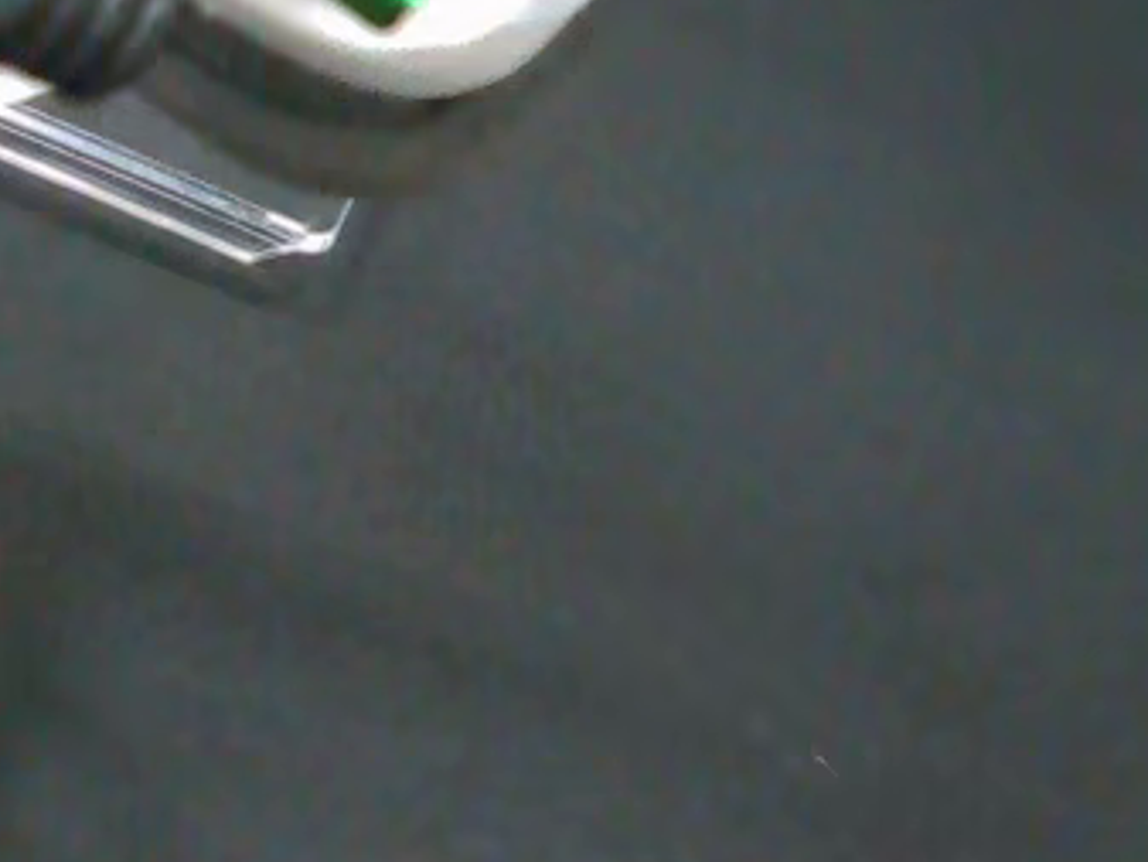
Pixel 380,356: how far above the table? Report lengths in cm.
0.0 cm
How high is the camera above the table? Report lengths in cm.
27.1 cm
